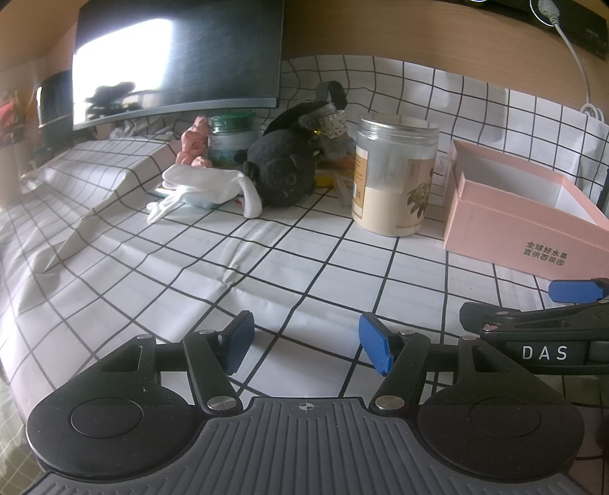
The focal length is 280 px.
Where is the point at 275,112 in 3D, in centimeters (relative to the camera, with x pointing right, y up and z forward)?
(-5.4, 25.1, 46.8)

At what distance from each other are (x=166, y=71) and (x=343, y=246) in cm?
47.8

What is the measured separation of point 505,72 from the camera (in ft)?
0.995

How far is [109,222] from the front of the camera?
28.8 centimetres

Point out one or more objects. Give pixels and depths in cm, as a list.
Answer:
- dark screen [179,57]: 38.8 cm
- black plush cat [284,173]: 26.5 cm
- checked cloth [289,267]: 22.4 cm
- pink toy [194,143]: 35.8 cm
- tall jar [394,175]: 22.2 cm
- small green-lidded jar [232,139]: 35.2 cm

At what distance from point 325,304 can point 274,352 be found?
5.1cm

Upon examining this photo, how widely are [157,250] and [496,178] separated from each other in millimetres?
440

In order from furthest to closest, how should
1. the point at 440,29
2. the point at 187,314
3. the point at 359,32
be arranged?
the point at 359,32 > the point at 440,29 > the point at 187,314

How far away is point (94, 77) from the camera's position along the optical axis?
0.501m

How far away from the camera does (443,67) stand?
35.1 cm

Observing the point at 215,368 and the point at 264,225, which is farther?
the point at 264,225

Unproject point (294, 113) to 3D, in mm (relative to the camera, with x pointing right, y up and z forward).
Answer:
(-11, 146, 276)

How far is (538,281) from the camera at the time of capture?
200 mm

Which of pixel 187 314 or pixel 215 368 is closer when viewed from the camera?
pixel 215 368

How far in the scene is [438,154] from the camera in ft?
1.295

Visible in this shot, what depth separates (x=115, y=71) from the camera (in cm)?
46.2

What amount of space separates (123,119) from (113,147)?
0.155 meters

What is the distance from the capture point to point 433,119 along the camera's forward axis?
1.274ft
